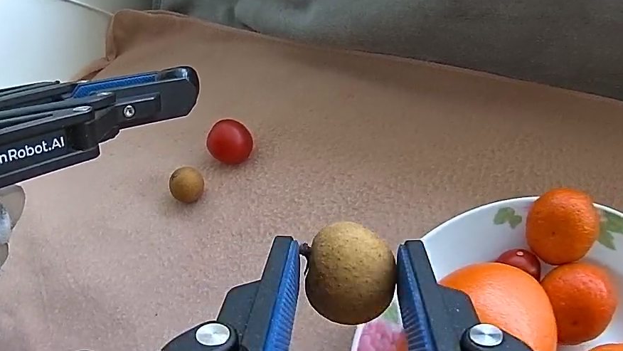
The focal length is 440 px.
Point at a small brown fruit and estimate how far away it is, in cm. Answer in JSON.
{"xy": [349, 280], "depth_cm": 11.6}
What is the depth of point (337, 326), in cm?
21.6
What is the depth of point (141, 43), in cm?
46.0
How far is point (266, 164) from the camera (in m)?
0.310
